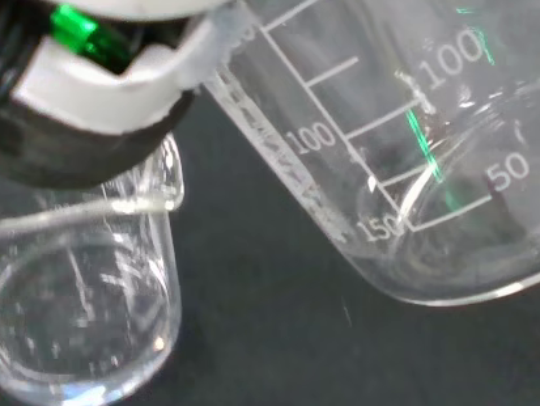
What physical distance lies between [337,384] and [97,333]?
0.082 m

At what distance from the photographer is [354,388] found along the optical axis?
262mm

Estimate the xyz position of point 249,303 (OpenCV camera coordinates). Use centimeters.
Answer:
(-0.7, 3.5, 28.1)

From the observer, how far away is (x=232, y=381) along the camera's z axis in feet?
0.863

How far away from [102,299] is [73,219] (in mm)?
36

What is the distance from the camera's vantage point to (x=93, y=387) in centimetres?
26.0

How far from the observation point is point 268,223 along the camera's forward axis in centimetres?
30.2

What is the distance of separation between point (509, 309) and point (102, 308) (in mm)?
143

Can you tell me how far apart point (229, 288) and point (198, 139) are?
7.1cm

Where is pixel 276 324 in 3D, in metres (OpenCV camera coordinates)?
(0.002, 0.042, 0.276)

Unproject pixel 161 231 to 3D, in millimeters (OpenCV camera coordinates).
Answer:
(-40, 10, 297)

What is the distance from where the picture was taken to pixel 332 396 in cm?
26.0

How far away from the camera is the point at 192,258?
0.292 meters

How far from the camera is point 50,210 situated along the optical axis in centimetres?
30.1

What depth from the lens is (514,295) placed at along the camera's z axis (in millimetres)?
286

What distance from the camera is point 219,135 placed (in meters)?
0.328

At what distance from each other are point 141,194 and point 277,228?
0.053 meters

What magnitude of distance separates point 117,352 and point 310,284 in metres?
0.071
